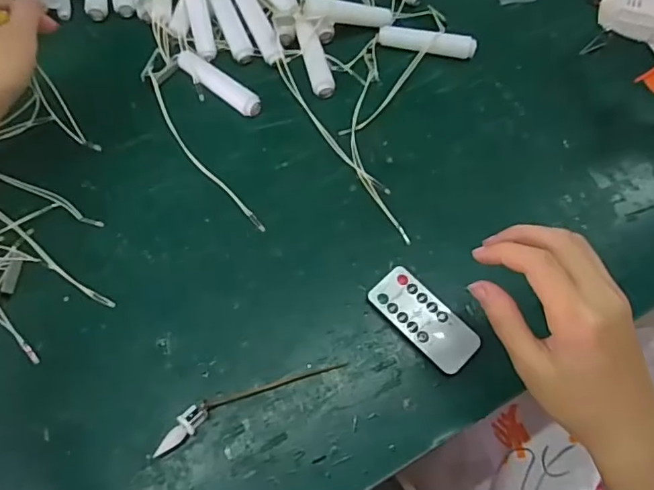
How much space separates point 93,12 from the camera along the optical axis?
1.628 feet

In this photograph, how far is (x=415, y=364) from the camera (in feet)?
1.234

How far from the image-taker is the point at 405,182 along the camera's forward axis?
0.442 meters

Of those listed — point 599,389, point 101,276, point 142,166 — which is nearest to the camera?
point 599,389

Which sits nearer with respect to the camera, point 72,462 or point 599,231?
point 72,462

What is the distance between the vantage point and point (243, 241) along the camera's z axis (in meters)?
0.413

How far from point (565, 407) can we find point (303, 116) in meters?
0.310

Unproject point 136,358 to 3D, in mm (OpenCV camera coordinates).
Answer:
(-136, 81, 375)

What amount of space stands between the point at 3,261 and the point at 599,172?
0.493m

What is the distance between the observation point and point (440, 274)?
40.4 cm

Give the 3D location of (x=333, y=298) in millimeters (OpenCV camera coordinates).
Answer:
(5, 41, 398)

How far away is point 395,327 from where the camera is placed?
1.263ft

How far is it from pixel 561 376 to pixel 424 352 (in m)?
0.115

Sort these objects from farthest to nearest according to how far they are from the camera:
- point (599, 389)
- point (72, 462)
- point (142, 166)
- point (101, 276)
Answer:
point (142, 166) > point (101, 276) > point (72, 462) > point (599, 389)

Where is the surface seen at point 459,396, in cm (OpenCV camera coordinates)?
(9.2, 10.6, 36.5)

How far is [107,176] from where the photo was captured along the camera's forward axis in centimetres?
43.6

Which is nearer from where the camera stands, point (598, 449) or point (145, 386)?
point (598, 449)

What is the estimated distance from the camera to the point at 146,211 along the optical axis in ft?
1.391

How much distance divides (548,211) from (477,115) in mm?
109

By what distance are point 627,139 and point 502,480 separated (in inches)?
17.13

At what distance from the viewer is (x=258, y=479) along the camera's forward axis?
1.127ft

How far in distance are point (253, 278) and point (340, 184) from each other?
0.107m

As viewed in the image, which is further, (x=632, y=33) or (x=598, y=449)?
(x=632, y=33)
